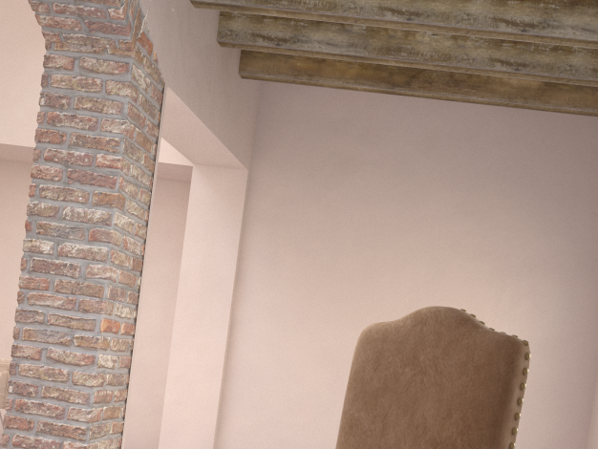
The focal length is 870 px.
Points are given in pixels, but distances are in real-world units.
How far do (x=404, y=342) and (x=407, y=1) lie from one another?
9.08 ft

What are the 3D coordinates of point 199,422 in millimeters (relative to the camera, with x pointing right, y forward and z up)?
(-700, 5922, -1362)

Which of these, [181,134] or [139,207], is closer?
[139,207]

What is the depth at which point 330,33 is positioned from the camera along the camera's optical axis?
5038 millimetres

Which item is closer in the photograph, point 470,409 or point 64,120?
point 470,409

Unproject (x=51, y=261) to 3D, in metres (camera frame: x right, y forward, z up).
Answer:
(-1.07, 3.87, -0.17)

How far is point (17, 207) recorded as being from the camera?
7.18m

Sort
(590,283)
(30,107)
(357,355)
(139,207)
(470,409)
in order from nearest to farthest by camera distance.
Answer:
(470,409), (357,355), (139,207), (590,283), (30,107)

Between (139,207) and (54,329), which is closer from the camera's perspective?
(54,329)

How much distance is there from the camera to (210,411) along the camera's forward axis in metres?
5.92

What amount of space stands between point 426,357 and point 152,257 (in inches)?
205

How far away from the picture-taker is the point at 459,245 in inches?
233

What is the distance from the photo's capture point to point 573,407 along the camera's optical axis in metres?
5.63

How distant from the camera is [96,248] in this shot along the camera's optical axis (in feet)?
12.6

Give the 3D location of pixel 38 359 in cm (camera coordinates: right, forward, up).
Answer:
(-114, 381, -59)

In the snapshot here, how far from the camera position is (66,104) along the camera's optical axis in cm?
396

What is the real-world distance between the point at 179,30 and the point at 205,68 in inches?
19.6

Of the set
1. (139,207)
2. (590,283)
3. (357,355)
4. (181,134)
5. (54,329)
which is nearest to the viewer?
(357,355)

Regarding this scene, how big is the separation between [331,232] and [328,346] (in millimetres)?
779

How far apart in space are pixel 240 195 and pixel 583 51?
95.4 inches

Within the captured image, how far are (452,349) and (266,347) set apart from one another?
4.18 m

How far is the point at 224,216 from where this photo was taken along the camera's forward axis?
6.12 metres

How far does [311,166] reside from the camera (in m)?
6.16
